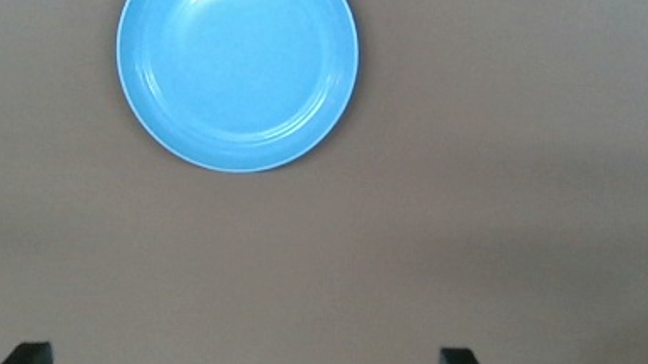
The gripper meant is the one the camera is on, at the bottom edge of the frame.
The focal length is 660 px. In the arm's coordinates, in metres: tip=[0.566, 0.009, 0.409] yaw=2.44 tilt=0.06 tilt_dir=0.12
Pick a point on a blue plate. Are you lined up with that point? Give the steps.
Blue plate: at (236, 29)
Going straight down, the gripper lands at: (297, 119)
Gap right in the image ≈ -0.051 m
Gap up in the image ≈ 0.076 m
Image right, in the arm's axes = (cos(yaw), sin(yaw)) = (cos(2.44), sin(2.44)) = (-0.764, 0.645)
Image up, in the arm's axes = (-sin(yaw), cos(yaw)) = (-0.645, -0.764)
Move = gap right * image right + gap up * image up = -0.051 * (-0.764, 0.645) + 0.076 * (-0.645, -0.764) = (-0.010, -0.091) m
Goal = tip + move = (0.566, 0.009) + (-0.010, -0.091) = (0.556, -0.082) m
Length of the move = sqrt((-0.010)^2 + (-0.091)^2) = 0.092 m
Lined up (within 0.02 m)? 0.092 >= 0.02, so no
